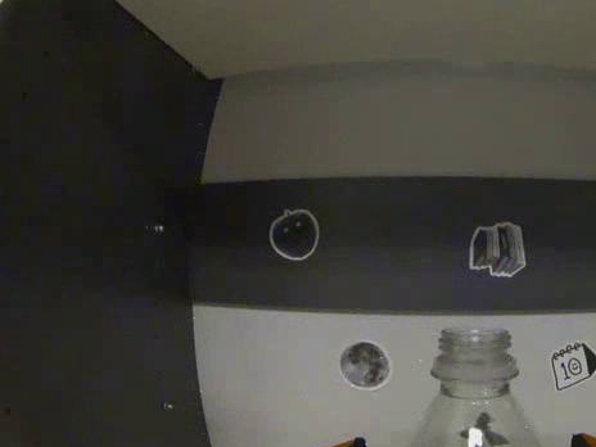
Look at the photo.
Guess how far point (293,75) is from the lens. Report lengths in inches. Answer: 14.8 inches
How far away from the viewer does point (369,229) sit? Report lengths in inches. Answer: 13.0 inches
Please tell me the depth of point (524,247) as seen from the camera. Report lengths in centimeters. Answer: 28.7 centimeters
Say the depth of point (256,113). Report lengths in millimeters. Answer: 381 millimeters
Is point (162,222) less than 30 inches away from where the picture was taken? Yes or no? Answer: Yes
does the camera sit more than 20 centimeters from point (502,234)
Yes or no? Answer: Yes
